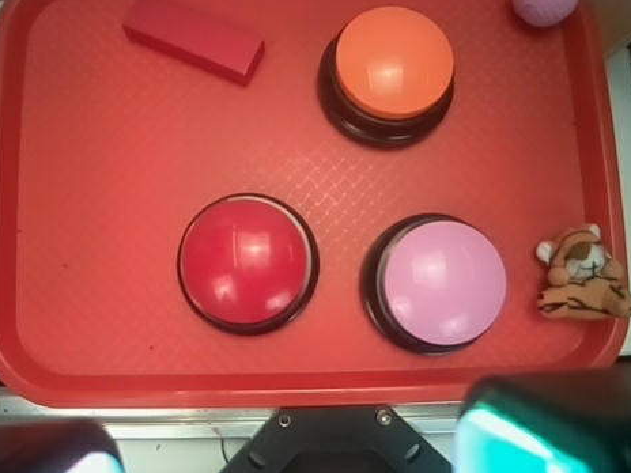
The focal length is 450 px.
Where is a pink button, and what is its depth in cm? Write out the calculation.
Position in the image: (438, 283)
Edge pixels: (427, 351), (450, 217)
Apparent size = √((450 - 427)² + (351 - 217)²) = 136 px
Physical size ≈ 7.8 cm
Distance from the camera = focal length · physical size / apparent size = 450 · 7.8 / 136 = 25.8 cm
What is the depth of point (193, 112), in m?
0.290
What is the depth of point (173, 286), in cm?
28.5
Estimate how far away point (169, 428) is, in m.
0.282
